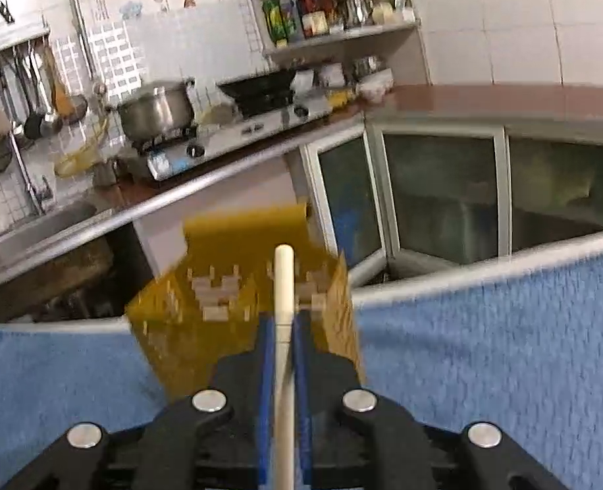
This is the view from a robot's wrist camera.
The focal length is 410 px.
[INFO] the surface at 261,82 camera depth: 1359 millimetres
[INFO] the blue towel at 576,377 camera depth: 268 millimetres
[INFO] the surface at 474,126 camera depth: 1124 millimetres
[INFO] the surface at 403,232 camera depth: 1607 millimetres
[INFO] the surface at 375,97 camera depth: 1683 millimetres
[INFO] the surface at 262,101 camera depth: 1406 millimetres
